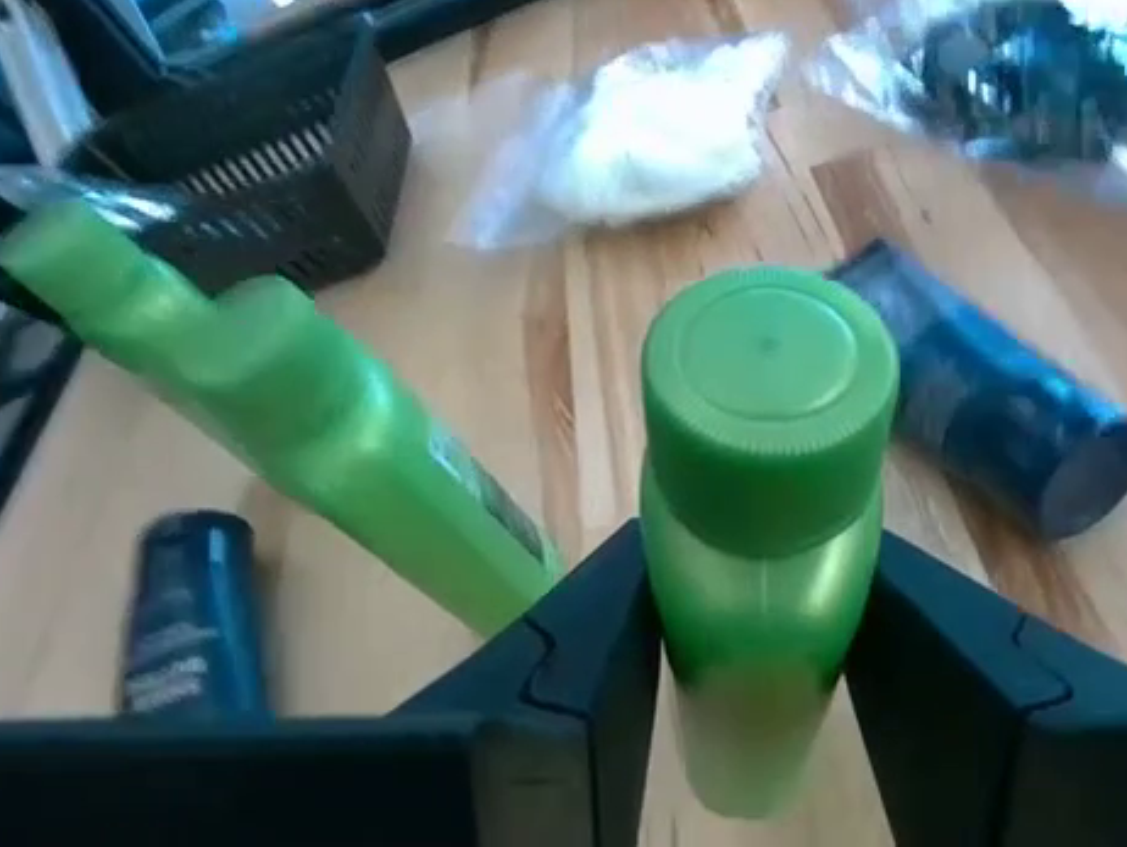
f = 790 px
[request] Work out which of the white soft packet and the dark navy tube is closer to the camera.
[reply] The dark navy tube is nearer.
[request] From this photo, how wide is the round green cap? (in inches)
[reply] It measures about 0.8 in.
